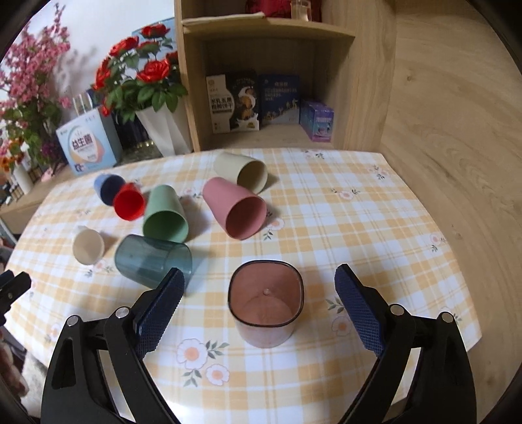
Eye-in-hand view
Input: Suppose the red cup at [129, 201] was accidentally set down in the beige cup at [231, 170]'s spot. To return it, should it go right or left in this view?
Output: left
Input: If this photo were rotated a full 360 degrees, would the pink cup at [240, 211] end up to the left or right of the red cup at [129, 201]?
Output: right
